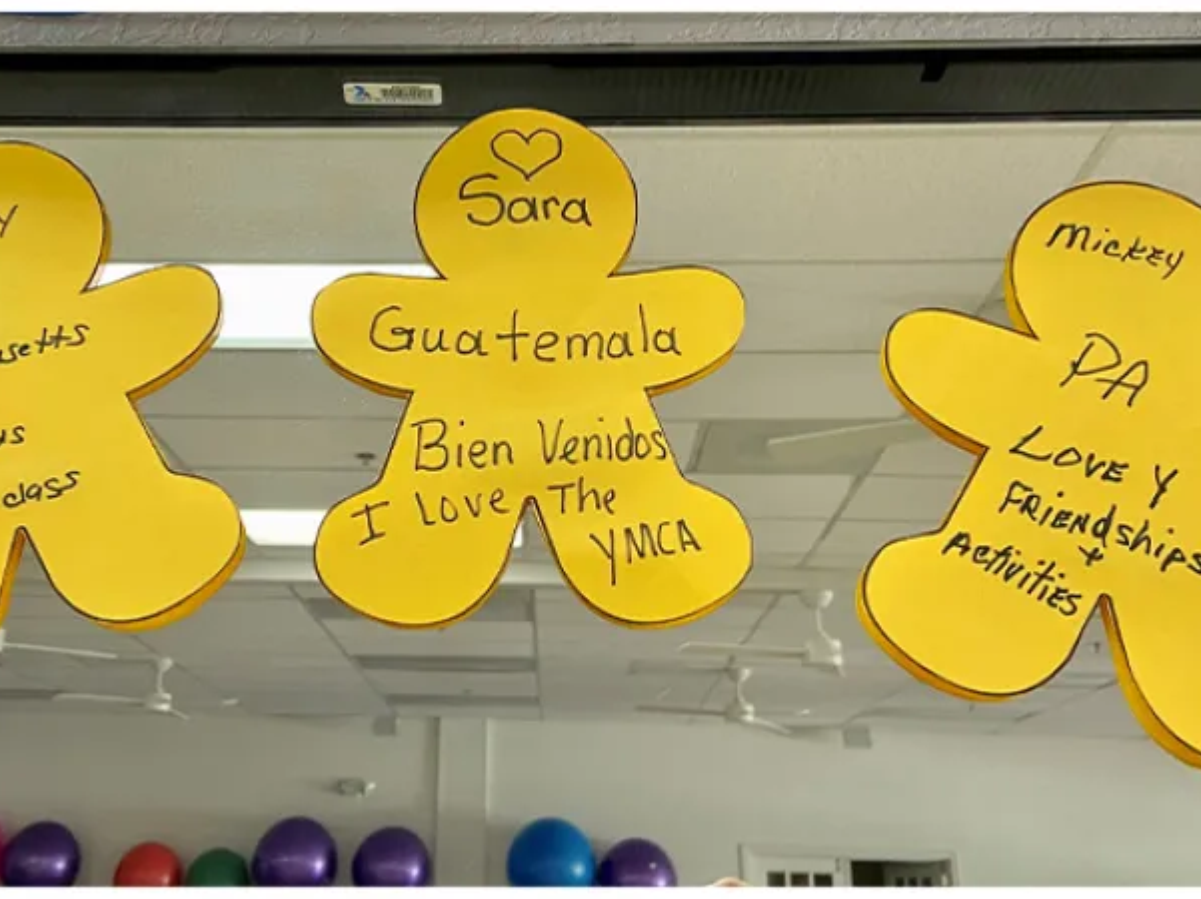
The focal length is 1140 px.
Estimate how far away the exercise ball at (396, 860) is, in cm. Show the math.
Endpoints: (351, 863), (431, 863)
True span: about 39.4 cm
Span in pixels = 431 - 351 = 80 px
Depth = focal length * true span / span in pixels = 1140 * 39.4 / 80 = 561.5 cm
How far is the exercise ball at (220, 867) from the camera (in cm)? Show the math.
Endpoints: (186, 868), (248, 868)
True span: about 31.4 cm
Span in pixels = 248 - 186 = 62 px
Depth = focal length * true span / span in pixels = 1140 * 31.4 / 62 = 577.4 cm
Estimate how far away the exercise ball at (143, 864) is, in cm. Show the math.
Endpoints: (115, 868), (182, 868)
True span: about 34.3 cm
Span in pixels = 182 - 115 = 67 px
Depth = focal length * true span / span in pixels = 1140 * 34.3 / 67 = 583.6 cm
